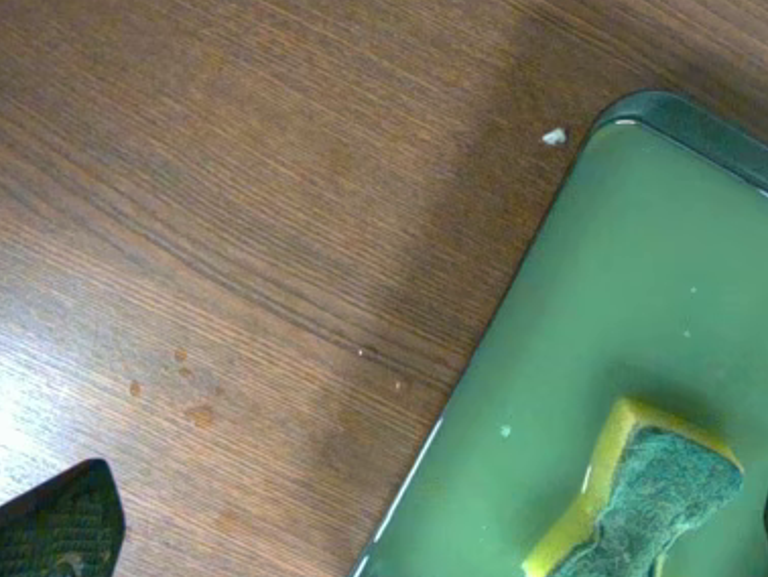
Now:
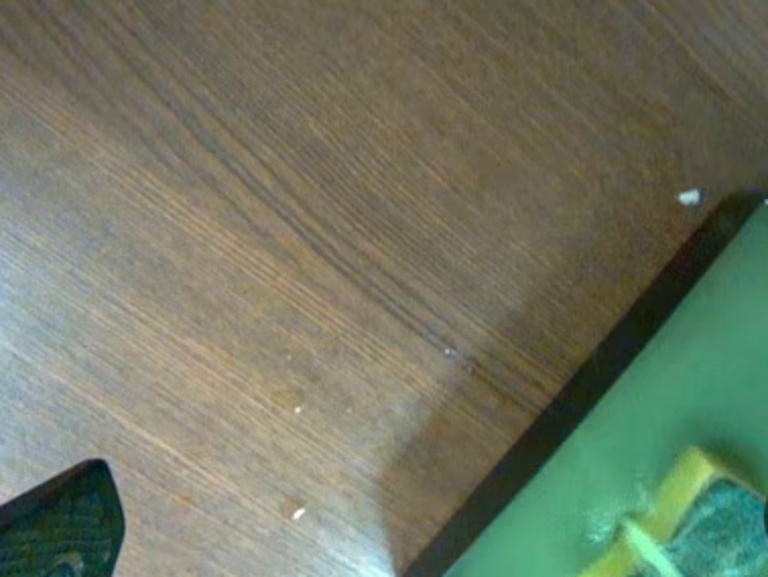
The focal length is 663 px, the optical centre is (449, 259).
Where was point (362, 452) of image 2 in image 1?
[281, 456]
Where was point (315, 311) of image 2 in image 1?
[203, 326]
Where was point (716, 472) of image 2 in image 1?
[639, 421]
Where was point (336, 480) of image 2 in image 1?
[262, 488]
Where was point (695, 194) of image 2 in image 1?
[560, 132]
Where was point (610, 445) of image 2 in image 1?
[531, 411]
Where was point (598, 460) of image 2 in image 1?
[522, 428]
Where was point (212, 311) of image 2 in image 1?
[108, 343]
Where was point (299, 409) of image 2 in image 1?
[210, 423]
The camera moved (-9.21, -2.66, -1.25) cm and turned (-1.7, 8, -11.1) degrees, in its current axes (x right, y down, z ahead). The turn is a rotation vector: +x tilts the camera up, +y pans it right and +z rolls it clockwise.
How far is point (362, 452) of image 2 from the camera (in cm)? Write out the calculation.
In image 1: (281, 456)
Lens distortion: small
Corrected for the turn = (281, 456) rotated by (1.7, -8, 11.1) degrees = (145, 398)
Disparity in x = 145 - 362 = -217 px
Pixels from centre = 145 - 449 = -304 px
Depth = (focal length * move right - pixels from centre * move ahead) / disparity = (663 * (-9.21) - (-304) * (-1.25)) / (-217) = (-6106.23 - 380) / (-217) = -6486.23 / (-217) = 29.9 cm
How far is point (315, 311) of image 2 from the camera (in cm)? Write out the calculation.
In image 1: (203, 326)
Lens distortion: small
Corrected for the turn = (203, 326) rotated by (1.7, -8, 11.1) degrees = (85, 249)
Disparity in x = 85 - 315 = -230 px
Pixels from centre = 85 - 449 = -364 px
Depth = (focal length * move right - pixels from centre * move ahead) / disparity = (663 * (-9.21) - (-364) * (-1.25)) / (-230) = (-6106.23 - 455) / (-230) = -6561.23 / (-230) = 28.5 cm
